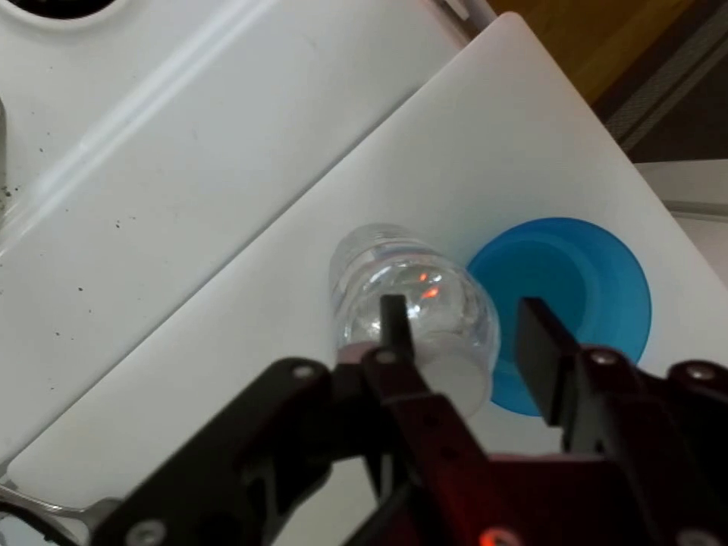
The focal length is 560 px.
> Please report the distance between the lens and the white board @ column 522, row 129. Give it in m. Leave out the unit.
0.355
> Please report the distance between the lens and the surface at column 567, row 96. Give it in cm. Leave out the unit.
35.2
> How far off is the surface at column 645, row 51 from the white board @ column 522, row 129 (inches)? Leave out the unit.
46.8
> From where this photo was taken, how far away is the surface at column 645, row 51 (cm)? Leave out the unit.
131.2
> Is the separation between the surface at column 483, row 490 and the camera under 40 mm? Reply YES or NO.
NO
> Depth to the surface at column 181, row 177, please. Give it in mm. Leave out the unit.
349
